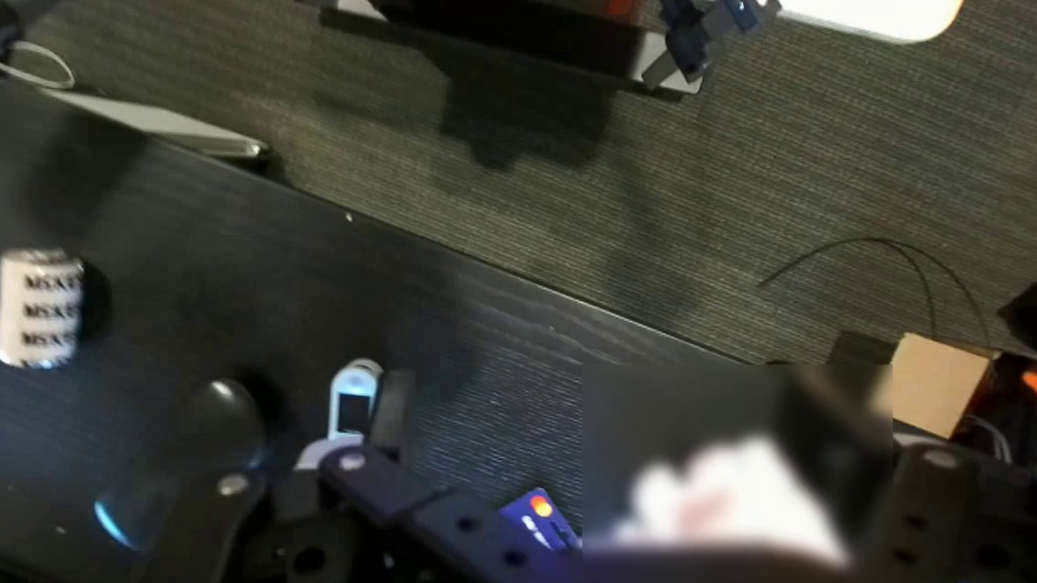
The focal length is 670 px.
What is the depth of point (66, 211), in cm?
51.2
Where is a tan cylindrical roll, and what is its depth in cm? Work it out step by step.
Location: (39, 304)
Edge pixels: (34, 367), (42, 250)
Apparent size = √((42 - 34)² + (367 - 250)²) = 117 px
Actual size ≈ 8.5 cm
Distance from the camera = focal length · actual size / apparent size = 670 · 8.5 / 117 = 48.7 cm
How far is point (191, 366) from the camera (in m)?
0.533
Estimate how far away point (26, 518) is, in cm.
57.3
